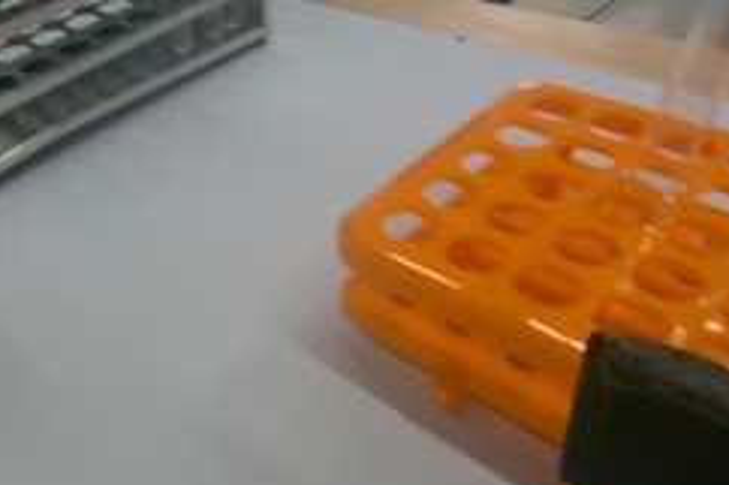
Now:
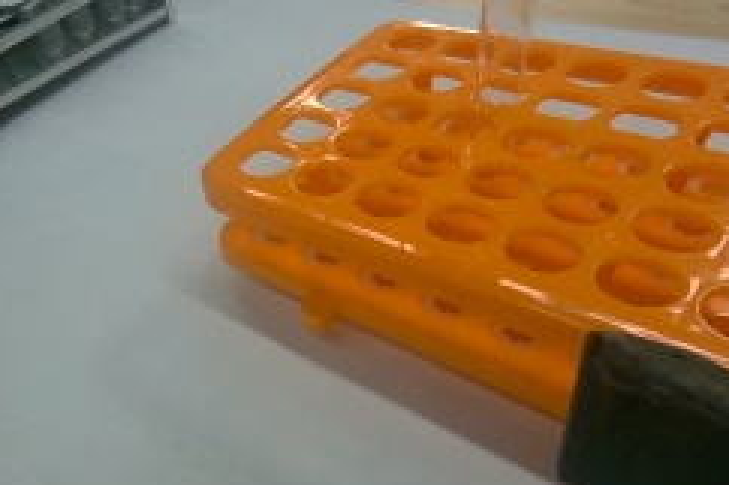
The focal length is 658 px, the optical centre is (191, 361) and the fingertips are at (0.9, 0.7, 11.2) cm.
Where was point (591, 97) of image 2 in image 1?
out of view
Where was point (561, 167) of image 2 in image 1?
out of view
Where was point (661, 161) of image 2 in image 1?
out of view
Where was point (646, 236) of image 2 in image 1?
out of view
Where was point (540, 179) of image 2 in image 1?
[715, 281]
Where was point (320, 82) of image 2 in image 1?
[460, 142]
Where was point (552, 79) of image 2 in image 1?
[715, 168]
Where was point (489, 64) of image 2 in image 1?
[649, 144]
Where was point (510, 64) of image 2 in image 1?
[670, 146]
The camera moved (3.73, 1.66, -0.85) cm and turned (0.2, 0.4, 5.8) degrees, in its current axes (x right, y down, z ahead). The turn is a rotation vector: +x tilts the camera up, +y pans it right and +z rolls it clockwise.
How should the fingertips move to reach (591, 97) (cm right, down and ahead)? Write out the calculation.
Same point in image 1: out of view, so can't triangulate
Estimated depth ≈ 20.5 cm
Right of the camera ≈ 12.6 cm
Down from the camera ≈ -8.3 cm
Offset = (right, down, depth) - fingertips = (12.6, -8.3, 20.5) - (0.9, 0.7, 11.2) = (11.7, -9.0, 9.3) cm
Between the fingers? no
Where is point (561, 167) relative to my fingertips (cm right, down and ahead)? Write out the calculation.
Same point in image 1: out of view, so can't triangulate
Estimated depth ≈ 18.5 cm
Right of the camera = (x - centre x) · depth / focal length = (561 - 191) · 18.5 / 658 = 10.4 cm
Down from the camera = (y - centre y) · depth / focal length = (167 - 361) · 18.5 / 658 = -5.5 cm
Offset = (right, down, depth) - fingertips = (10.4, -5.5, 18.5) - (0.9, 0.7, 11.2) = (9.5, -6.2, 7.3) cm
Between the fingers? no
